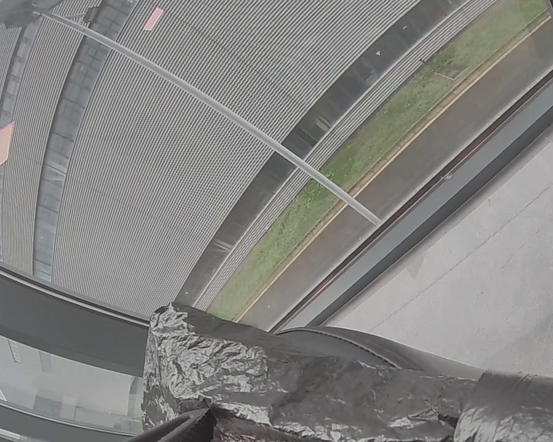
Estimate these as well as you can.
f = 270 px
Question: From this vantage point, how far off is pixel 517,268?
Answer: approx. 391 mm

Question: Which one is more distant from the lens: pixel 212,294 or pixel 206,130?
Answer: pixel 212,294

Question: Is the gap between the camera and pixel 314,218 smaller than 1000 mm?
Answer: yes

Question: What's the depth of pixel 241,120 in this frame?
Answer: approx. 532 mm

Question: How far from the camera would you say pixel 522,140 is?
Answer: approx. 472 mm

